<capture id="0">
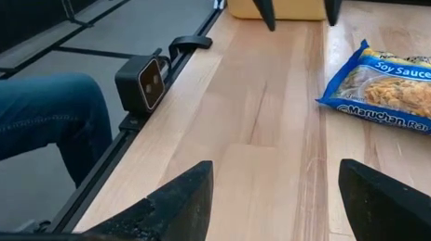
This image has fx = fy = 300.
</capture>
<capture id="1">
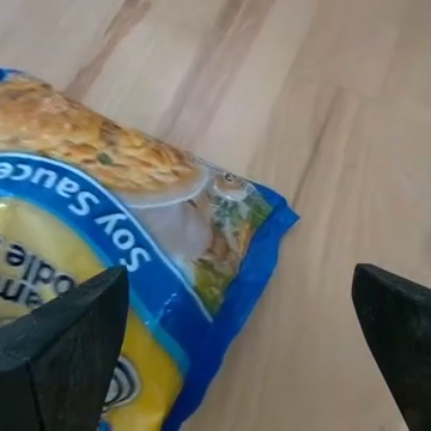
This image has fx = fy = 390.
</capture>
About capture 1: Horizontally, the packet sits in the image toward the left.
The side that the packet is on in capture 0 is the right.
